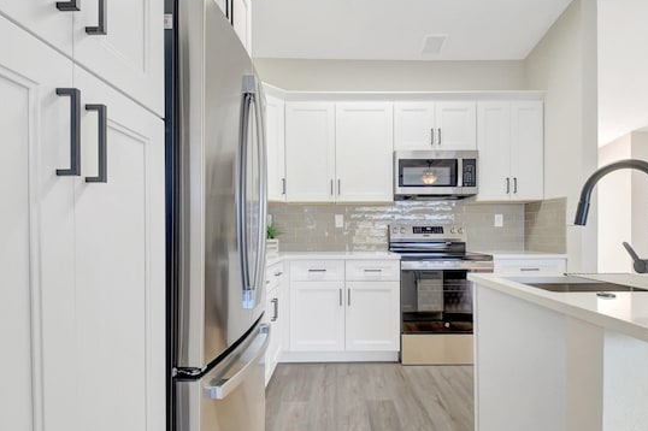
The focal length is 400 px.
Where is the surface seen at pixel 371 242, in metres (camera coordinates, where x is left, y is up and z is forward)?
(-0.46, -0.26, 3.78)

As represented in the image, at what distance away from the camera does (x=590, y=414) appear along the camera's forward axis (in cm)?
83

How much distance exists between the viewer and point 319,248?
380cm

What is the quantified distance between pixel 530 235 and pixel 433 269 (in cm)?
119

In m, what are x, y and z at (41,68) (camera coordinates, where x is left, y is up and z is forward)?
(0.41, 0.21, 0.61)

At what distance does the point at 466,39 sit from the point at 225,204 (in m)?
3.10

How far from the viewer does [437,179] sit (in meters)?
3.40

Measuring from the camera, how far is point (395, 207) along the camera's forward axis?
380 centimetres

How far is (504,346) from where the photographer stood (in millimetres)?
1328

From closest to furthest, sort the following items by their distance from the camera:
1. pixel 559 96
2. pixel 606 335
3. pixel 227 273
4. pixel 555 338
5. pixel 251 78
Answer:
pixel 606 335 < pixel 555 338 < pixel 227 273 < pixel 251 78 < pixel 559 96

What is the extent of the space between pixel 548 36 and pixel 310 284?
2.86 metres

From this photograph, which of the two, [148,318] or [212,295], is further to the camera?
[212,295]

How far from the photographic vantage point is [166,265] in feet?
3.51

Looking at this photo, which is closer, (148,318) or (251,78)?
(148,318)

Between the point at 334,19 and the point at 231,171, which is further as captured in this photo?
the point at 334,19

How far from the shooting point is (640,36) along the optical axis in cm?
337

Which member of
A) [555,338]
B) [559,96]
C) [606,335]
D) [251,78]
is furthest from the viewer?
[559,96]

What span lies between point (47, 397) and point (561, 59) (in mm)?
3667

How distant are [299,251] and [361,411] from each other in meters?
1.79

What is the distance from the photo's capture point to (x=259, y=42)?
3.59 meters

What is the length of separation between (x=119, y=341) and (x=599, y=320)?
0.98m

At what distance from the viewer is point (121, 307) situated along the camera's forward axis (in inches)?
32.2

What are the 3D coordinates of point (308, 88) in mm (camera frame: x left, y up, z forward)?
(137, 1204, 3824)
